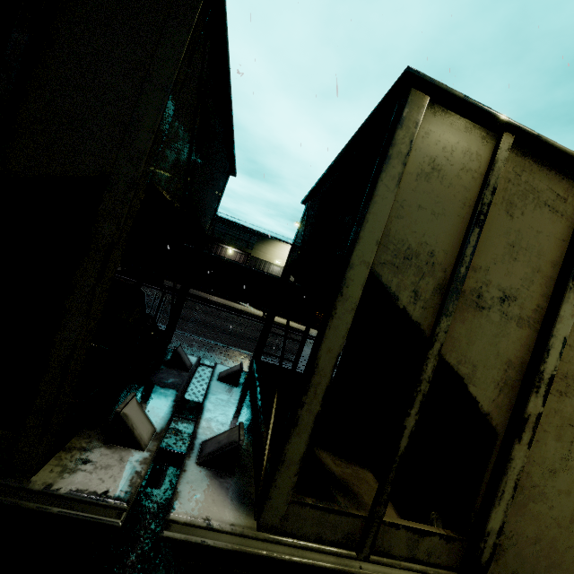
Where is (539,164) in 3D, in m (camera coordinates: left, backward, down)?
(-1.68, -1.91, -0.81)

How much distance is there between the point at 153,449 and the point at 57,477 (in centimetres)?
59

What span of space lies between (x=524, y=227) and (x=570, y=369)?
107 cm

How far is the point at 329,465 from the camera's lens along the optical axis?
224 cm

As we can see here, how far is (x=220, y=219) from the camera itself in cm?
3039

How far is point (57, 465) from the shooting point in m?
1.69

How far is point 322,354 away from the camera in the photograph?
5.64 feet

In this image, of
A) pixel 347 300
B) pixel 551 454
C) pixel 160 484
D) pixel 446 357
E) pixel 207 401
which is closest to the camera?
pixel 347 300

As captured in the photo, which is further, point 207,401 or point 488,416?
point 207,401

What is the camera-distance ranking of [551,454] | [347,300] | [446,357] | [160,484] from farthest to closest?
1. [160,484]
2. [551,454]
3. [446,357]
4. [347,300]

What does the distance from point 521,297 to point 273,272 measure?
97.4ft

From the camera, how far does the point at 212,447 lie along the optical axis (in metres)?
2.20

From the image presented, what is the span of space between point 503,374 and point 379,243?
125 centimetres

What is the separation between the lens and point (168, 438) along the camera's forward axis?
4.72 metres

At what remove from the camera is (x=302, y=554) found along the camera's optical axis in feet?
5.79

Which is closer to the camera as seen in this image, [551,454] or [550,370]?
[550,370]

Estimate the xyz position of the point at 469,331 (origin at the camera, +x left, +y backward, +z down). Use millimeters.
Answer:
(-1196, -1881, 291)

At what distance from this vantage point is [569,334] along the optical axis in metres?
2.00

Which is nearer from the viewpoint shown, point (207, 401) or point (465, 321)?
point (465, 321)

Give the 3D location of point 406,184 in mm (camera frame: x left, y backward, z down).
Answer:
(-739, -1772, -634)

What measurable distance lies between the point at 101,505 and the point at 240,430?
3.14ft

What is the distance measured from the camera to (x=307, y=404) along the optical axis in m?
1.72

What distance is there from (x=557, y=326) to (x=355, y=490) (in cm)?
176
